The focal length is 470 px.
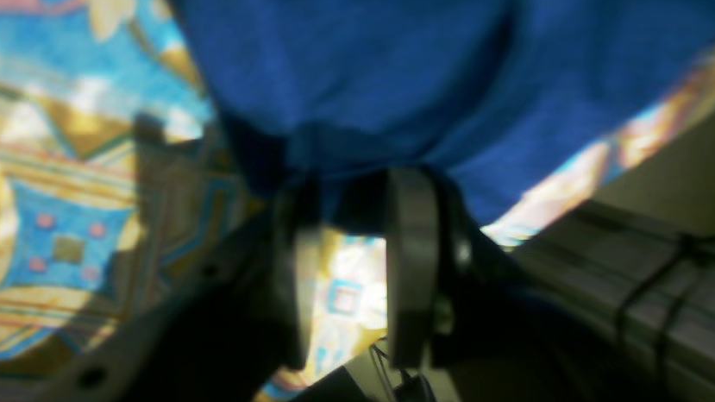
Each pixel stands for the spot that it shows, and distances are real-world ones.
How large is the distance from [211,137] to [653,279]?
0.192 metres

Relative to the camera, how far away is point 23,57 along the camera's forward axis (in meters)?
0.122

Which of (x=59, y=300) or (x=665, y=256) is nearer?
(x=59, y=300)

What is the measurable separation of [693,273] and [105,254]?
0.225m

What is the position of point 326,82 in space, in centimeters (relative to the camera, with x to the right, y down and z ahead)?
(-0.9, -3.4, 13.9)

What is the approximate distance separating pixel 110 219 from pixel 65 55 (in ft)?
0.148

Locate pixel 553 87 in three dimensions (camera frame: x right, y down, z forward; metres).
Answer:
(0.070, -0.040, 0.167)

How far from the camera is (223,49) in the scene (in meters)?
0.131

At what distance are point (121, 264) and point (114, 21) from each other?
68mm

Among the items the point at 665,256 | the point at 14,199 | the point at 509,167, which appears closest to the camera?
the point at 14,199

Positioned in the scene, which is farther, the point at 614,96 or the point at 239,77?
the point at 614,96

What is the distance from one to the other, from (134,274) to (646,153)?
0.662ft

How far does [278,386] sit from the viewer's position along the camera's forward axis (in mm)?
167

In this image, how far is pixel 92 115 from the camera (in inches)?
5.13

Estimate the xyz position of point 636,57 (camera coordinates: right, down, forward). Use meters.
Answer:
(0.100, -0.051, 0.168)

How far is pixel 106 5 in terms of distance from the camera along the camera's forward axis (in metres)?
0.126

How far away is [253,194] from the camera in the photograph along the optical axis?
0.473 feet

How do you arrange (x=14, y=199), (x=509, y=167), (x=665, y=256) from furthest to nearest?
1. (x=665, y=256)
2. (x=509, y=167)
3. (x=14, y=199)

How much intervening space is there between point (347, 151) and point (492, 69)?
60 millimetres

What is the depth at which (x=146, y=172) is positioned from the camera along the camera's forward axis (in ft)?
0.453

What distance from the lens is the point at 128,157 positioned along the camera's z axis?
0.135 metres

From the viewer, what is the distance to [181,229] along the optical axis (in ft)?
0.475

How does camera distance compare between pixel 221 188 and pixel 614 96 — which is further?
pixel 614 96
